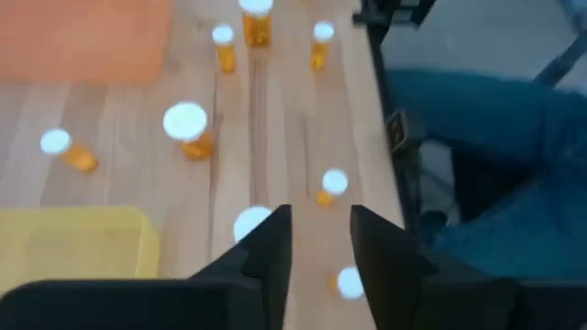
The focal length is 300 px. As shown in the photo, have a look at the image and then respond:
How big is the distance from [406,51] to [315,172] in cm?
147.8

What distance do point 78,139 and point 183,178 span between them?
14.1 cm

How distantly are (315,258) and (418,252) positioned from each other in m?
0.279

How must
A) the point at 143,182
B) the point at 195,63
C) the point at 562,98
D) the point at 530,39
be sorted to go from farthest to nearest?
the point at 530,39
the point at 562,98
the point at 195,63
the point at 143,182

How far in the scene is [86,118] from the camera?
1.221ft

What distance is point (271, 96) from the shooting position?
0.408 m

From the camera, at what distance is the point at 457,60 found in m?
1.604

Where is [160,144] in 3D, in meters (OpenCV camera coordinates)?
(-0.168, -0.029, 0.369)

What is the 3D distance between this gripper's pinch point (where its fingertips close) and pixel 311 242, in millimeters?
240

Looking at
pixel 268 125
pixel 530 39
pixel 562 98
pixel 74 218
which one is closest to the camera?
pixel 74 218

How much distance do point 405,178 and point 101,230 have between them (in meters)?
0.361

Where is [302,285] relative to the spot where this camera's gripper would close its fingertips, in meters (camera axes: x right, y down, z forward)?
(-0.003, 0.109, 0.213)

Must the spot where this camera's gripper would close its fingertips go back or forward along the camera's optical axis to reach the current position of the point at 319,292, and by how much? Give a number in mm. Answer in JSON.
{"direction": "forward", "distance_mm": 212}

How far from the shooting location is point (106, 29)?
0.425 meters

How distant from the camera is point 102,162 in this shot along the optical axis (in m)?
0.353

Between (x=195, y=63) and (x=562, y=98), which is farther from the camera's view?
(x=562, y=98)

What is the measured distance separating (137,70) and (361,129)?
0.318 metres

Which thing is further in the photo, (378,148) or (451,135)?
(451,135)

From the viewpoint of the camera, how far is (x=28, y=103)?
0.373m

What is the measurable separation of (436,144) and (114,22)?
70.1 cm

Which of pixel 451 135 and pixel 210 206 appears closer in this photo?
pixel 210 206

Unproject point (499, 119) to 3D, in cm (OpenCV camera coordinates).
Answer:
(45.3, -10.7, 65.4)

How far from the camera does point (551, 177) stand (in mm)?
618

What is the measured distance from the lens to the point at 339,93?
1.380 ft

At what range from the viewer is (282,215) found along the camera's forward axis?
0.313 feet

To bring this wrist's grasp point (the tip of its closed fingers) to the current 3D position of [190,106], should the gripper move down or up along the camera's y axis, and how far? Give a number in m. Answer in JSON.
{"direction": "up", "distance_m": 0.085}

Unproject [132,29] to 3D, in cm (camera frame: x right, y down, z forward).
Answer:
(-23.8, -20.1, 42.8)
